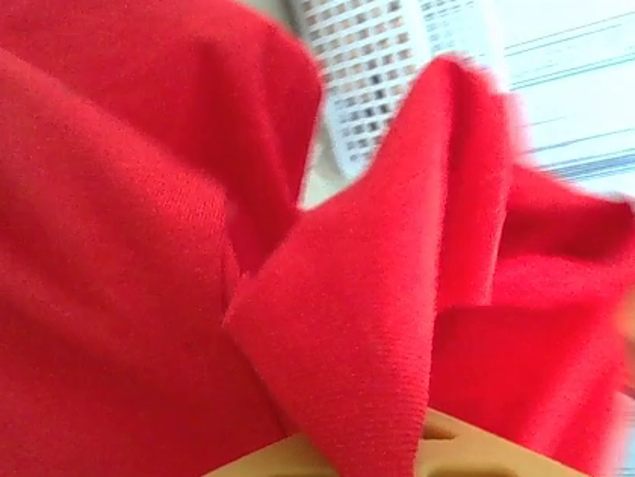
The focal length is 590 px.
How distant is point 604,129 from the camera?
0.619 meters

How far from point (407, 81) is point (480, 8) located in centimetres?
24.4

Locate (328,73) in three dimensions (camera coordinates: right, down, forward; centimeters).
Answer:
(0.9, -12.1, 42.9)

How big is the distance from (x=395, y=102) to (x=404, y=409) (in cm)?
35.4

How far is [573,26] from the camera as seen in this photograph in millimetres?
609

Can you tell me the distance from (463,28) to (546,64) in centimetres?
12.1

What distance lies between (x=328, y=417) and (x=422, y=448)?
0.044ft

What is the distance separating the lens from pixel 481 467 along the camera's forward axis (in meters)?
0.071

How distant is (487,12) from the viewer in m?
0.569

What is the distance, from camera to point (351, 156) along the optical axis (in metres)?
0.448

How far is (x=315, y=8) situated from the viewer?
1.359 ft

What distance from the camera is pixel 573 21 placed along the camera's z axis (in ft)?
1.996

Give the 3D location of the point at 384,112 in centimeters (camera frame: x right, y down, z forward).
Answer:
(4.8, -8.8, 41.0)

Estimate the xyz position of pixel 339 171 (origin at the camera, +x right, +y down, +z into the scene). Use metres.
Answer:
(0.018, -0.053, 0.470)

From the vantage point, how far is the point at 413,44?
37.1 cm

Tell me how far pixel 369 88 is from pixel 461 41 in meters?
0.228

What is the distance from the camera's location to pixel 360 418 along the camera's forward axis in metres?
0.069
